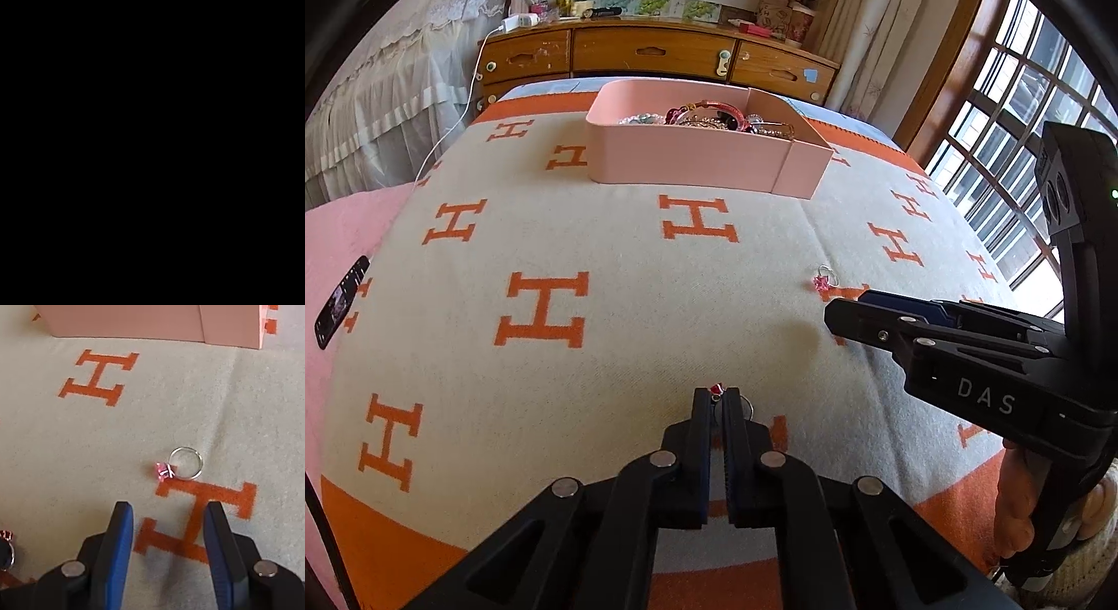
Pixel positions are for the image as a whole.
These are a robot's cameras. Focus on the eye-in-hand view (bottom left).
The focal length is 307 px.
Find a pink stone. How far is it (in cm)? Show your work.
Location: (185, 463)
Endpoints: (155, 464), (202, 463)
Apparent size = sqrt((202 - 155)^2 + (464 - 463)^2) = 47 px
Physical size ≈ 2.2 cm
Depth = focal length * physical size / apparent size = 307 * 2.2 / 47 = 14.4 cm
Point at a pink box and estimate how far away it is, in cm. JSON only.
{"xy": [146, 313], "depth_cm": 18.3}
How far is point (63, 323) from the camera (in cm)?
21.4
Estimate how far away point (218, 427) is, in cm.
15.3
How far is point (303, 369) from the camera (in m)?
0.16
